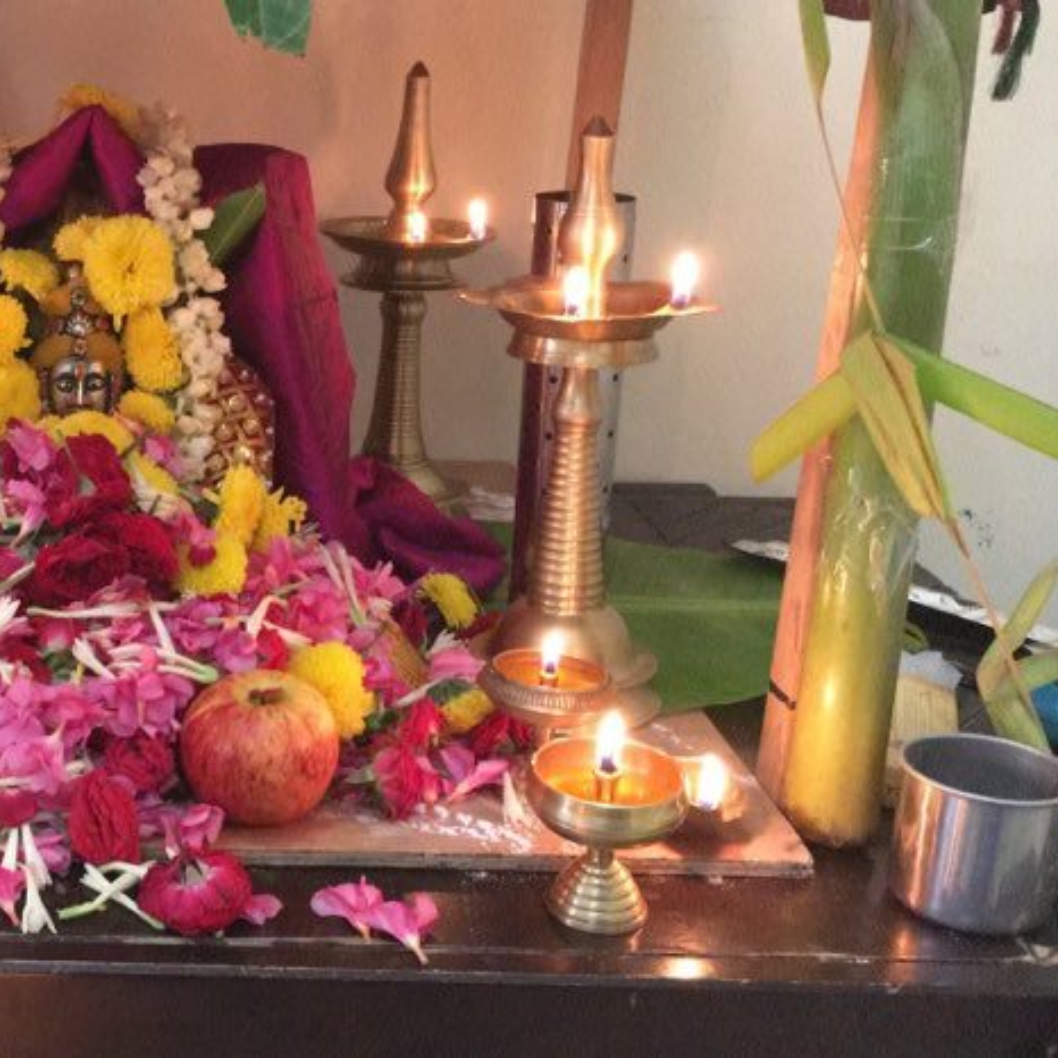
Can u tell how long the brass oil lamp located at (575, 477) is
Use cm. 26.0cm
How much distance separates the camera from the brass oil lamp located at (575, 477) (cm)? 118.5cm
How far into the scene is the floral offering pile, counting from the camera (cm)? 114.3cm
